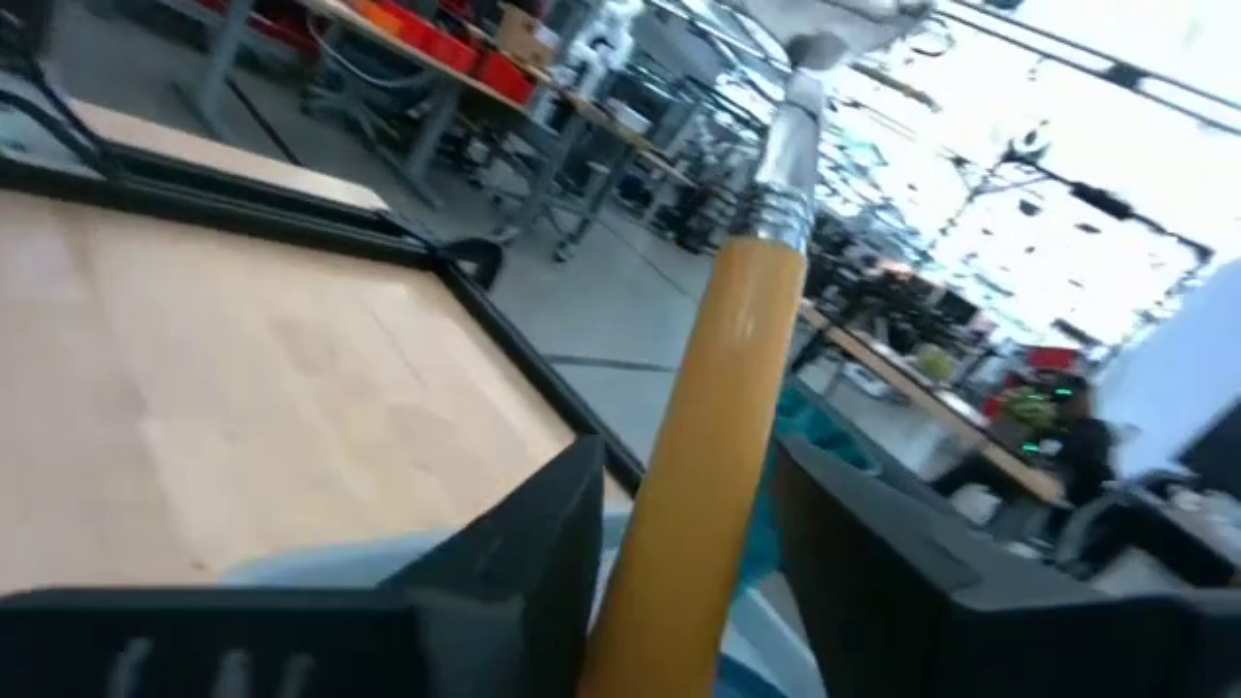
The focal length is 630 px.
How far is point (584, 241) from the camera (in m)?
4.70
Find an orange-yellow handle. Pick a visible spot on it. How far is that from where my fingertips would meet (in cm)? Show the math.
Where the fingertips would meet: at (683, 457), depth ≈ 10.9 cm
Orange-yellow handle: at (652, 648), depth ≈ 7.9 cm
Ahead = object depth − fingertip depth = 7.9 − 10.9 = -3.0 cm
Right of the fingertips ≈ -0.7 cm
Down from the fingertips ≈ 1.9 cm
Distance = √(ahead² + right² + down²) = √((-3.0)² + (-0.7)² + 1.9²) = 3.6 cm
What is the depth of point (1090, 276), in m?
3.48
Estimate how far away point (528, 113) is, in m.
3.57
